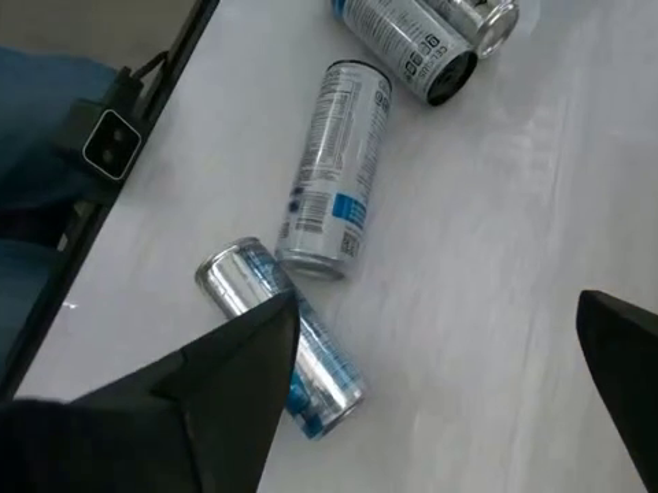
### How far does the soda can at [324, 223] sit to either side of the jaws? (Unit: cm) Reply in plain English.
Just about 5.9 cm left.

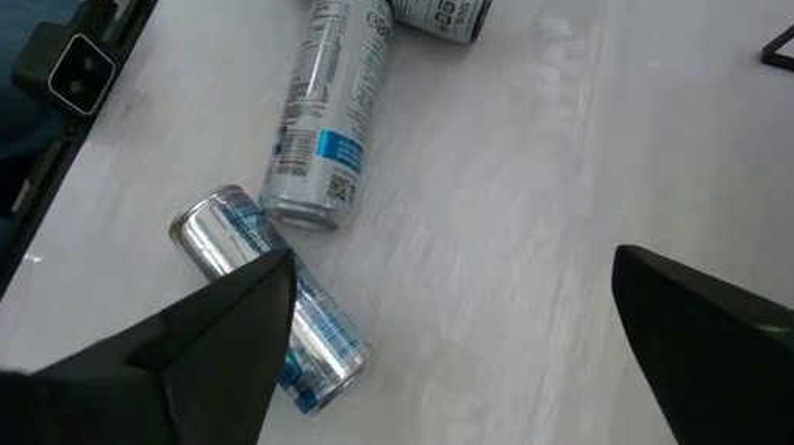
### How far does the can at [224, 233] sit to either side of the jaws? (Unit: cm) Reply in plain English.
Just about 11.6 cm left.

